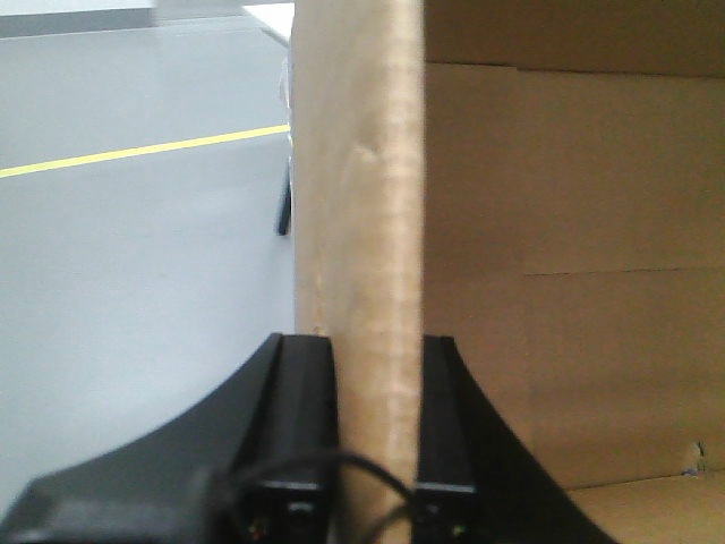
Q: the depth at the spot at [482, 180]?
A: About 13.5 inches from the camera.
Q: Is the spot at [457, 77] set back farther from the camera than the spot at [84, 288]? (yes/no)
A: No.
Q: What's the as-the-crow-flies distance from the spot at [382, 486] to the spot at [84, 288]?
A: Around 65.7 inches, point to point.
